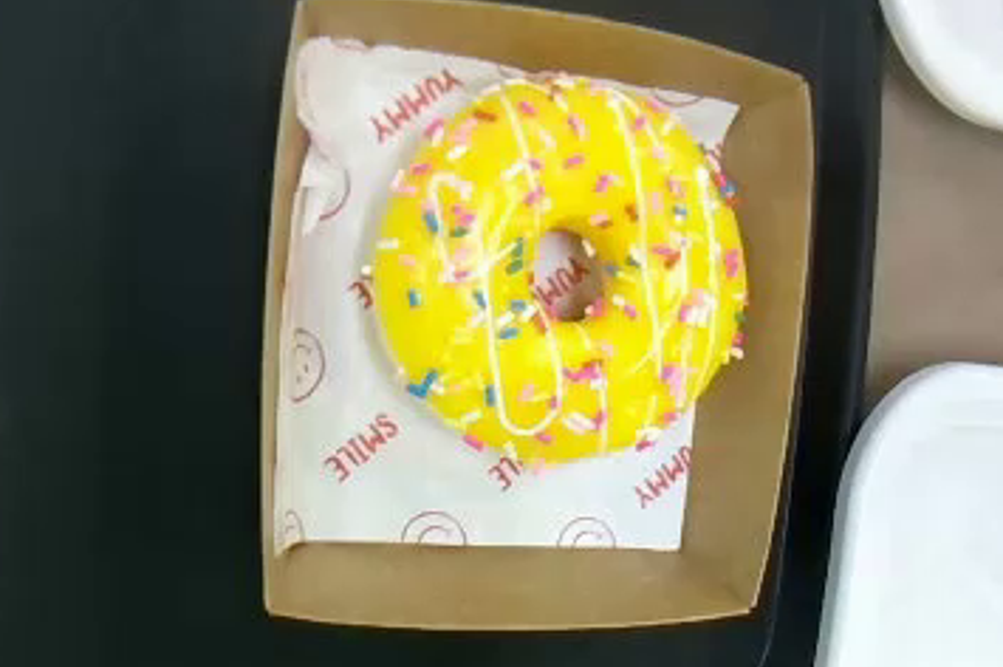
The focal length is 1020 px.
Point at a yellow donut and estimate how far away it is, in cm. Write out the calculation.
Location: (577, 156)
Edge pixels: (523, 79), (590, 452)
Apparent size = sqrt((590 - 523)^2 + (452 - 79)^2) = 379 px
True size ≈ 9.0 cm
Depth = focal length * true size / apparent size = 1020 * 9.0 / 379 = 24.2 cm
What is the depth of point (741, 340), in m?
0.265
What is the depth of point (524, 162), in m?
0.224
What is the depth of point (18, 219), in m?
0.235
